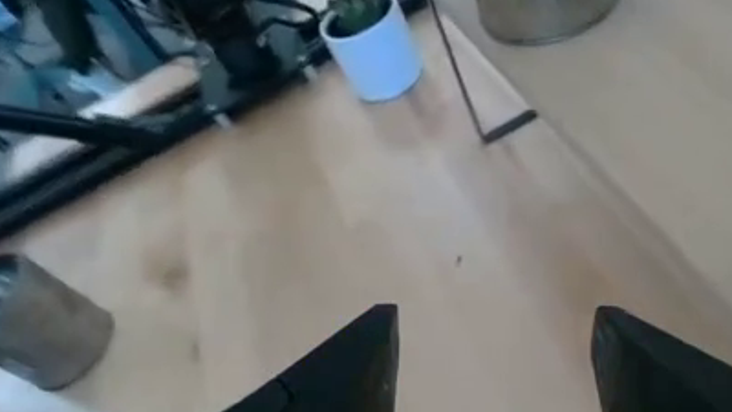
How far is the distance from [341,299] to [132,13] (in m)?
1.703

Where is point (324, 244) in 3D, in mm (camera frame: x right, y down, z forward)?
(-31, 31, 487)

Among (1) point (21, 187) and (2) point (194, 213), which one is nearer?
(2) point (194, 213)

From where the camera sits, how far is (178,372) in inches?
18.30

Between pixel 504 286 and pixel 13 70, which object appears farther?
pixel 13 70

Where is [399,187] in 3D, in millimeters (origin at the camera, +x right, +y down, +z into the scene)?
(29, -15, 492)

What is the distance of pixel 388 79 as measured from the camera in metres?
0.560

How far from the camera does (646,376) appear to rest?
0.253 ft

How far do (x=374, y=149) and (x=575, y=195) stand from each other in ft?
0.639

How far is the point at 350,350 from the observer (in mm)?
84

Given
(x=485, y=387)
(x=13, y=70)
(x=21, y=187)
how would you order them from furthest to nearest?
1. (x=13, y=70)
2. (x=21, y=187)
3. (x=485, y=387)

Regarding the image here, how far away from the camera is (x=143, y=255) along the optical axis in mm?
579

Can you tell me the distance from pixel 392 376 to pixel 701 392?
48 mm

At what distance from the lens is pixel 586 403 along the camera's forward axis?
315 millimetres

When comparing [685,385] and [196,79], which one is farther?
[196,79]

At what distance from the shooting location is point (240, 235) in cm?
53.8

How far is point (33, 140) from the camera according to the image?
0.833 metres

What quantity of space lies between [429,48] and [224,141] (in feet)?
0.770

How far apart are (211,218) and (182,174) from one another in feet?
0.307

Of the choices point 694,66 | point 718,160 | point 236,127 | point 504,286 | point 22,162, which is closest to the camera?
point 718,160

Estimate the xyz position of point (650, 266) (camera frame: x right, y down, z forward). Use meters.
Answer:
(0.178, 0.038, 0.350)

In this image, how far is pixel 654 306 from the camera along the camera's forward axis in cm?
33.3

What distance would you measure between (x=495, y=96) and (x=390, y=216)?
0.146 meters
